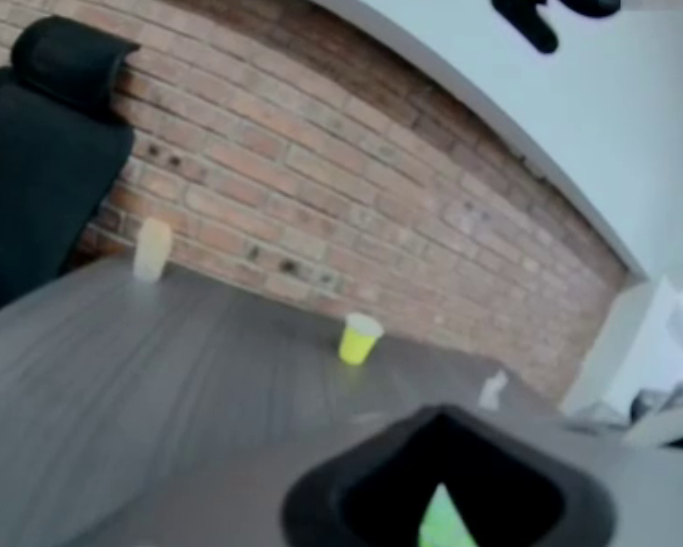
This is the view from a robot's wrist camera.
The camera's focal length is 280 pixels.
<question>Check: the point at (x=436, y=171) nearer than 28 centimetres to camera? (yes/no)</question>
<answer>No.</answer>
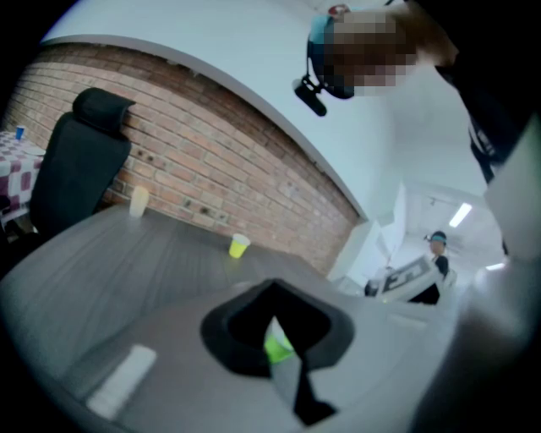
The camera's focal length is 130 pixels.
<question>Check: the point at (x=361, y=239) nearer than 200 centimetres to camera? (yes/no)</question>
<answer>Yes.</answer>
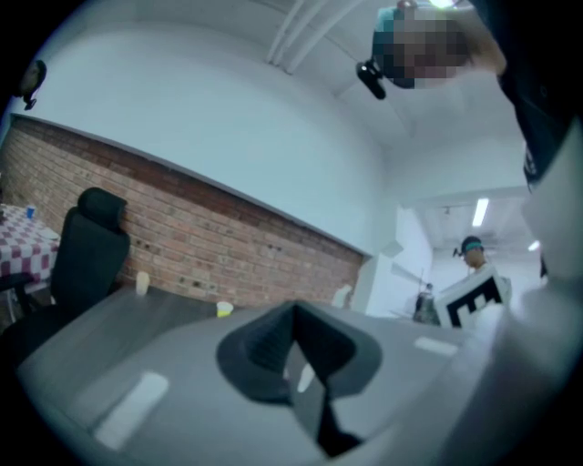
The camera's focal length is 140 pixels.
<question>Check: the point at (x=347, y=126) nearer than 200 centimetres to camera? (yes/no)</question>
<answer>Yes.</answer>
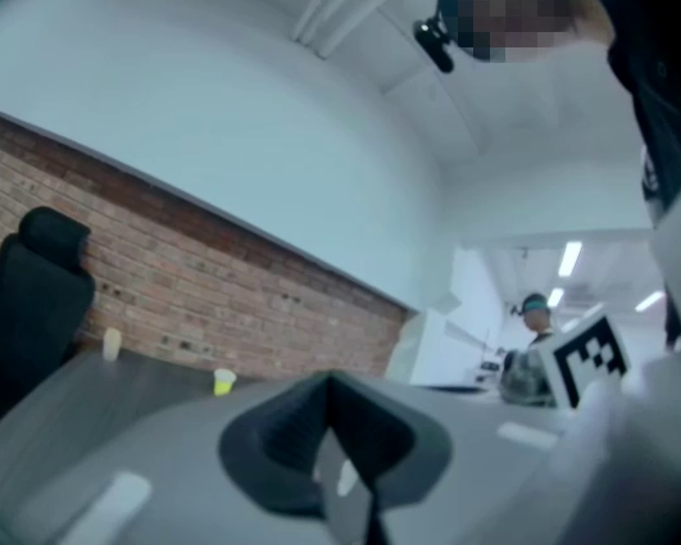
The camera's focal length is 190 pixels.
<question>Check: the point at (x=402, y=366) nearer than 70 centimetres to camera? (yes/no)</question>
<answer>No.</answer>
